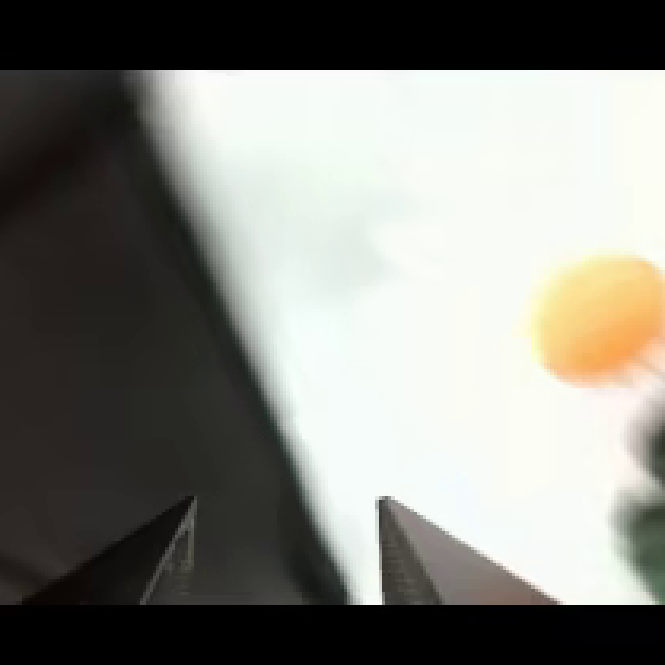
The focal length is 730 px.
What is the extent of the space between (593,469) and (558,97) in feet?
0.365

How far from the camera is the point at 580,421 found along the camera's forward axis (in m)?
0.229

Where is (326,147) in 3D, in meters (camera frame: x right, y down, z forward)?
(-0.002, -0.057, 0.229)

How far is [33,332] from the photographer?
11.72 inches

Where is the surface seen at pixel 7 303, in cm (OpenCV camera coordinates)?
(-13.5, -1.2, 29.7)

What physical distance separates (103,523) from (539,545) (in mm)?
189

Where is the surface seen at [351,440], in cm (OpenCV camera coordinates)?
(0.7, 3.9, 25.9)

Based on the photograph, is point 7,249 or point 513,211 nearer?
point 513,211

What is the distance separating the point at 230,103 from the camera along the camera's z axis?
0.777ft

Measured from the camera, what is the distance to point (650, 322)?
8.37 inches

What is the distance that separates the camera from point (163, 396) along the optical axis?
0.284 m

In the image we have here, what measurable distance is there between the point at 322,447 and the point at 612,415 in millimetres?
97

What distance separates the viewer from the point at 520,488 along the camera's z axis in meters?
0.243

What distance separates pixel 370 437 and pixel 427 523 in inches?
3.27

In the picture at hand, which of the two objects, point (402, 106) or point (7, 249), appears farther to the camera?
point (7, 249)

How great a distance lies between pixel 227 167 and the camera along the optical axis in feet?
0.796

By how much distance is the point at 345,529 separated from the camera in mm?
273

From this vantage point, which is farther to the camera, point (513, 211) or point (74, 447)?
point (74, 447)

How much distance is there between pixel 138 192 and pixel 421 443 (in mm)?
133

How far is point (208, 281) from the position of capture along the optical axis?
259mm

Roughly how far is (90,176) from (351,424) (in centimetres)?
13.0
